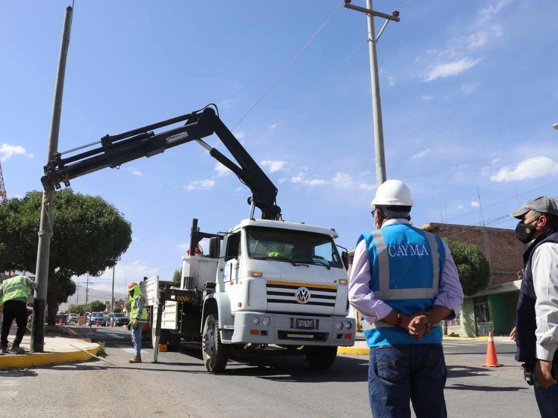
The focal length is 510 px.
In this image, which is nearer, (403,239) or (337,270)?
(403,239)

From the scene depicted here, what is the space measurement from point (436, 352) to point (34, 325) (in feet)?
31.4

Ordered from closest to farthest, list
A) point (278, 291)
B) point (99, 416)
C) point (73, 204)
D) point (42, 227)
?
point (99, 416) < point (278, 291) < point (42, 227) < point (73, 204)

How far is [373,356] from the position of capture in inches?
109

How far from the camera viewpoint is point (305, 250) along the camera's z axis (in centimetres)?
922

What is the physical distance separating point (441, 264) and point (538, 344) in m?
0.65

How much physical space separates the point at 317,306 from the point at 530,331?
5.87 m

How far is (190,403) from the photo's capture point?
5.98 metres

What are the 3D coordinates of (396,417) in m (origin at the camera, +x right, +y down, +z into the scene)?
(0.59, 1.04, 2.58)

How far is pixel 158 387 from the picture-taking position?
717 cm

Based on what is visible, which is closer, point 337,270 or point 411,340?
point 411,340

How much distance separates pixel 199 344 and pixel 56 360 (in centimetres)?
760

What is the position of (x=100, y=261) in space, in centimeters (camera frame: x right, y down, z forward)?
(-760, 226, 2173)

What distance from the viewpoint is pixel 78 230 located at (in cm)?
2080

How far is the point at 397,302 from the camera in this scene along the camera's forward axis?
9.15 ft

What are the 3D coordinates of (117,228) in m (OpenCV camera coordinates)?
(-7.09, 0.86, 22.41)

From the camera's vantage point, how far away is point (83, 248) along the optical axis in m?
21.0

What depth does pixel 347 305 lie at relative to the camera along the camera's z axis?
9130 mm

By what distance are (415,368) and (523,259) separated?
1.13 metres

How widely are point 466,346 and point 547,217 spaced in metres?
15.3

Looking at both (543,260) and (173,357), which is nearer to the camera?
(543,260)

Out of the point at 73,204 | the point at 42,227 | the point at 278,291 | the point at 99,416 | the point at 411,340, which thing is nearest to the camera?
the point at 411,340

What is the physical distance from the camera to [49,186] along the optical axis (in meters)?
10.9
